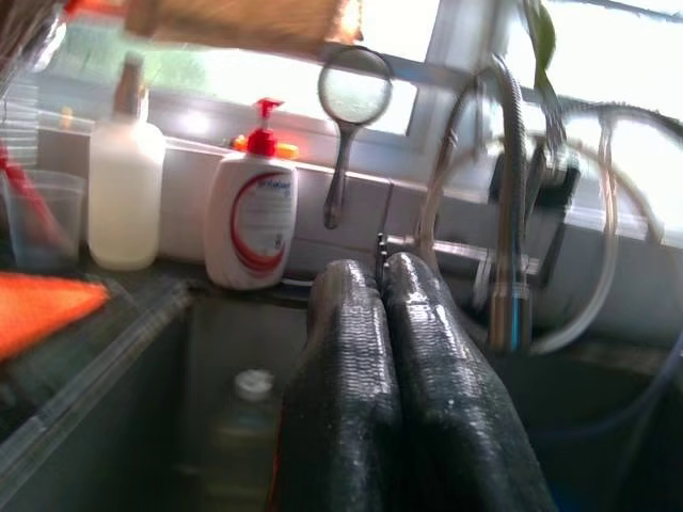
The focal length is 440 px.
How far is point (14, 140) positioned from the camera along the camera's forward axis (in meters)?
0.436

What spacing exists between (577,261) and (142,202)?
1.580 ft

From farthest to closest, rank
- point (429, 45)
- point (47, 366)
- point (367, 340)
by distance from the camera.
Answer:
point (429, 45)
point (47, 366)
point (367, 340)

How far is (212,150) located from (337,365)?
18.02 inches

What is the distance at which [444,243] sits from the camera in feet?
1.554

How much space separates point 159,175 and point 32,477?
31.3cm

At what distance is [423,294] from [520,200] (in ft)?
0.659

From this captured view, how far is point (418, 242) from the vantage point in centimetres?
42.5

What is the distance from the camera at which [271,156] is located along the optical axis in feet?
1.395

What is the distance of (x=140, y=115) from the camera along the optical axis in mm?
409

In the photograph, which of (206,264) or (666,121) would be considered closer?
(666,121)

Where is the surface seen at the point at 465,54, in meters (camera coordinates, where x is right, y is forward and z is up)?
(0.140, 0.487, 0.230)

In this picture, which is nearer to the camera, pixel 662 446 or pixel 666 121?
pixel 666 121

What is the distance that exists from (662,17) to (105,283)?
0.659 m

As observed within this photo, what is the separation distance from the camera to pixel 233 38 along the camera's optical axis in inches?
16.85

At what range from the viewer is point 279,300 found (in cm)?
43.6

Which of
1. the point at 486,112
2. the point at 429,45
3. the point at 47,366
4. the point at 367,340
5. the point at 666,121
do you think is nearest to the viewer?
the point at 367,340

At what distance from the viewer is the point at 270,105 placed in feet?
1.347

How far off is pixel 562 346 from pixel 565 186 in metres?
0.179

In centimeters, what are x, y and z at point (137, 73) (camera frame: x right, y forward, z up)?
(-19.0, 38.5, 16.5)

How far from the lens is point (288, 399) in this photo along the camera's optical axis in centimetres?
6.2

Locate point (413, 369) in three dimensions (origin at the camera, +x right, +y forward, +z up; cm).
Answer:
(1.0, 6.2, -1.7)
